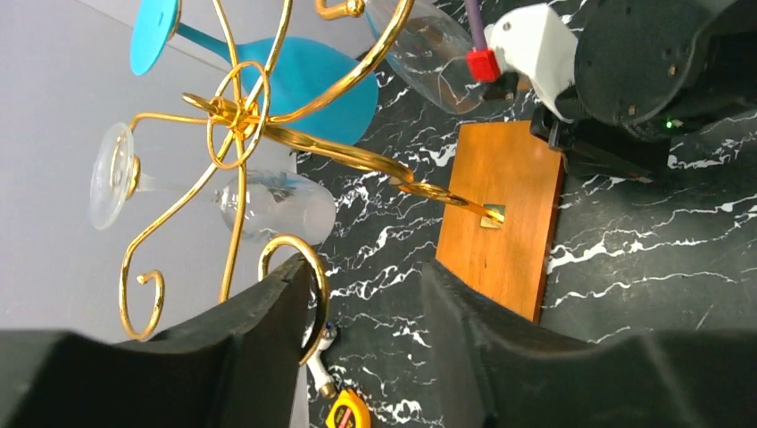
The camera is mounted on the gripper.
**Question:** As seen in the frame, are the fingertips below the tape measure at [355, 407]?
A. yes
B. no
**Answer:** B

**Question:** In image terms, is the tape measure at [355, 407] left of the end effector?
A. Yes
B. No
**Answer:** A

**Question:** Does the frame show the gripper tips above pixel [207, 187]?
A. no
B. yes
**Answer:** A

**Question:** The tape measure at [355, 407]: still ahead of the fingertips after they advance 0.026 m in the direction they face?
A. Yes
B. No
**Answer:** A

